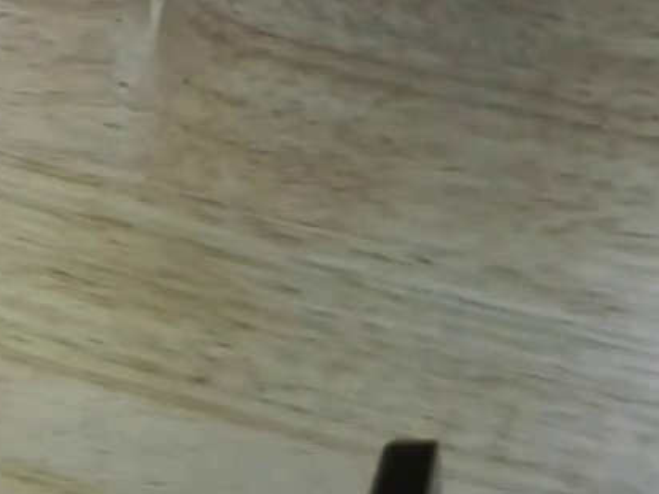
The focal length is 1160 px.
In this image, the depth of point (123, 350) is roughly 334 mm.
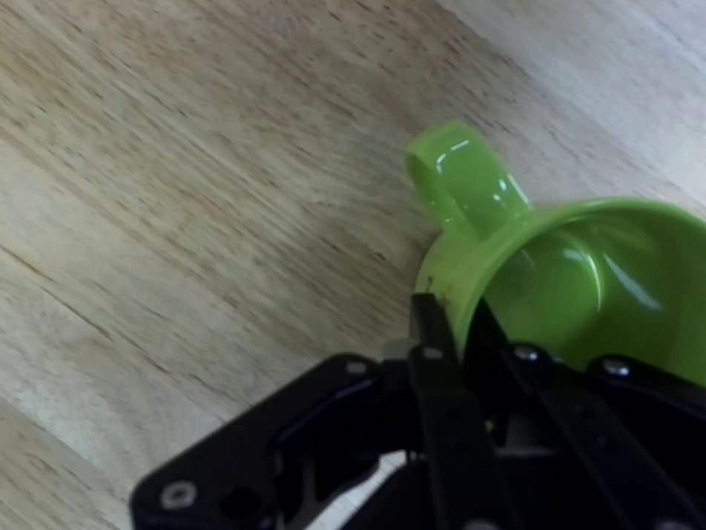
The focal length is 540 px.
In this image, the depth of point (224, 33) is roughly 237 mm.
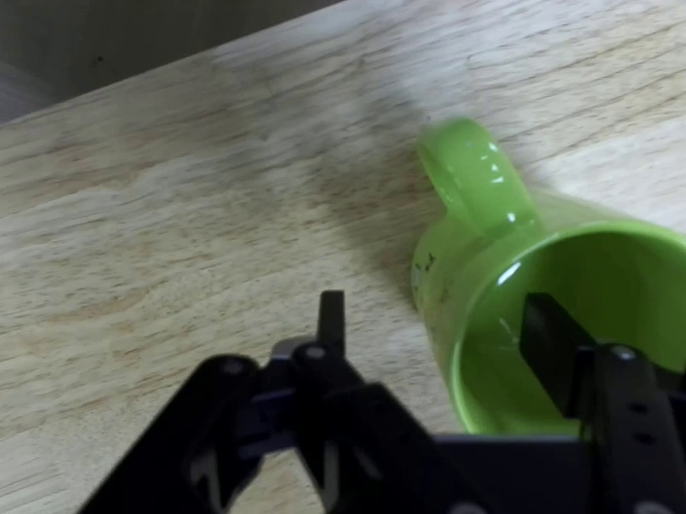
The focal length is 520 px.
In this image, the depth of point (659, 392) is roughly 101 mm.
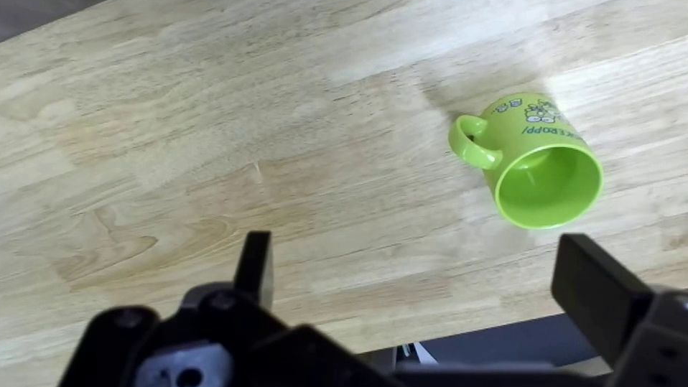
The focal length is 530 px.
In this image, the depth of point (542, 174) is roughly 502 mm.
